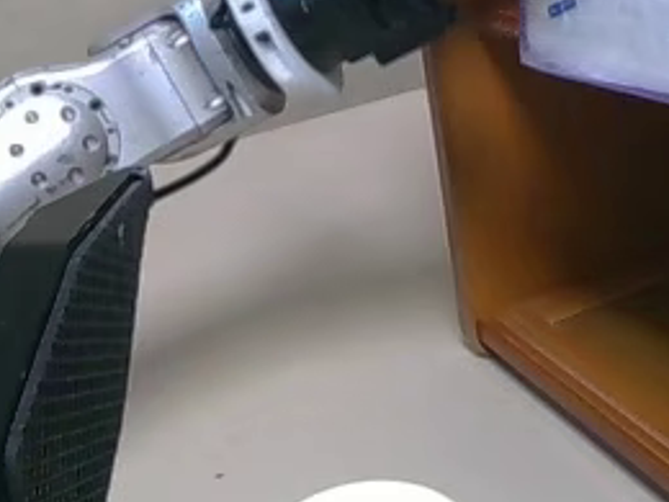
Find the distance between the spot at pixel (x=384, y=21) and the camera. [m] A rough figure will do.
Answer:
0.32 m.
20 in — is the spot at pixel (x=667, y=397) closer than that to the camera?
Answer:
Yes.
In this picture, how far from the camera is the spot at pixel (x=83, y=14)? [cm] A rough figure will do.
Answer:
89 cm.
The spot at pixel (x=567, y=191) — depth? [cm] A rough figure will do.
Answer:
42 cm.
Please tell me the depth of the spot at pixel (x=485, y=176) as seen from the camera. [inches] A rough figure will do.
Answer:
16 in.
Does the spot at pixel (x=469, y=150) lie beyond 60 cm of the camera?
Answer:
No.
